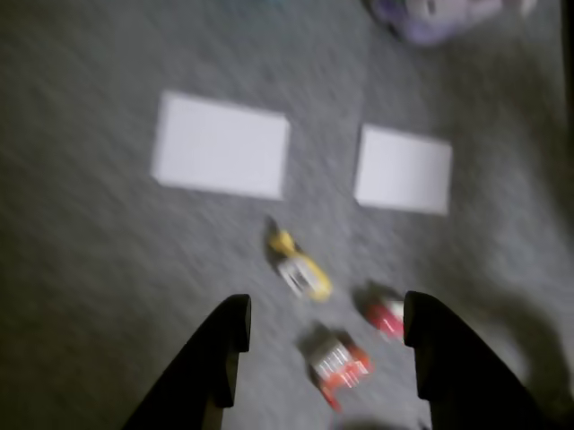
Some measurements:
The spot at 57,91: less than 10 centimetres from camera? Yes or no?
no
